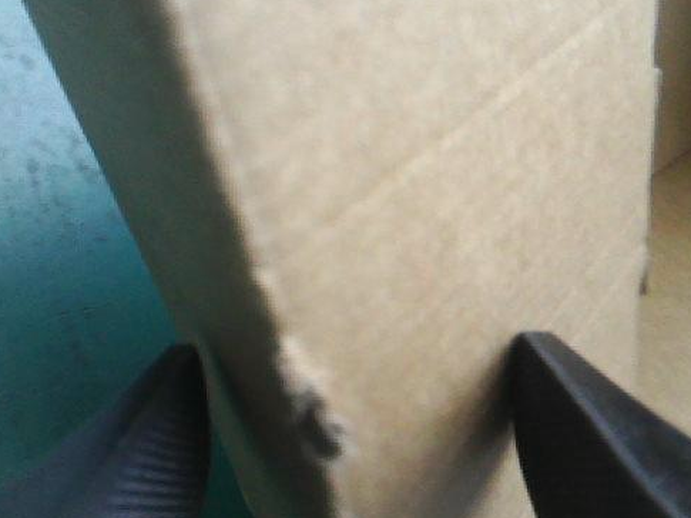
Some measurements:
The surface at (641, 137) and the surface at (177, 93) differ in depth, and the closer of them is the surface at (177, 93).
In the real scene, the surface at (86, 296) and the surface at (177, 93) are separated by 23.5cm, point to point.
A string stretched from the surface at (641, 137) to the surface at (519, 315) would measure 4.9cm.
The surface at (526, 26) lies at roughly 9.5cm from the camera.
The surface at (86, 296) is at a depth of 28.4cm.
